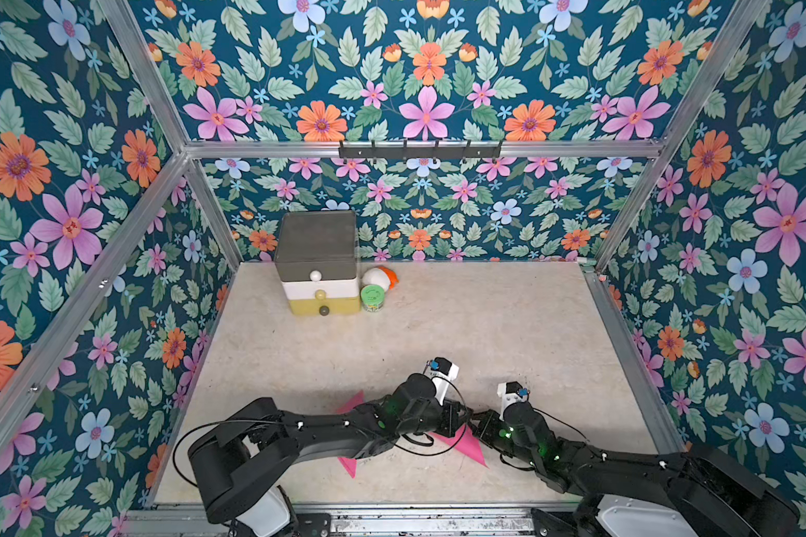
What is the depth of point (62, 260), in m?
0.641
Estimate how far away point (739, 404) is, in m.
0.767
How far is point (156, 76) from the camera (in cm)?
82.1
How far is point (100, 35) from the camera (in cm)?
71.4
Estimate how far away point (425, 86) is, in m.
0.848
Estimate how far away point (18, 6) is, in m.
0.566
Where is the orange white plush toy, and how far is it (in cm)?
(377, 274), 112.1 cm
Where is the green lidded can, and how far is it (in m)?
(373, 297), 1.070 m
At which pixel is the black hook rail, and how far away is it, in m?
(374, 153), 0.925 m
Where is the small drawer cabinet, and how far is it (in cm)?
(317, 267), 93.2 cm
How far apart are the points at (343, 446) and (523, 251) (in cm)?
91.1
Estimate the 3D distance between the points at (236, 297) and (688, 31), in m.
1.265
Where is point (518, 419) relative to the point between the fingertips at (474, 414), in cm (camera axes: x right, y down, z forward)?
5.5, -3.2, -12.6
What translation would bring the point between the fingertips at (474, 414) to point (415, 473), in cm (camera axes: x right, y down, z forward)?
-12.3, 13.4, 2.1
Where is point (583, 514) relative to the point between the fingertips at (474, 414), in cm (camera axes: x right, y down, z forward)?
15.8, 12.6, -15.0
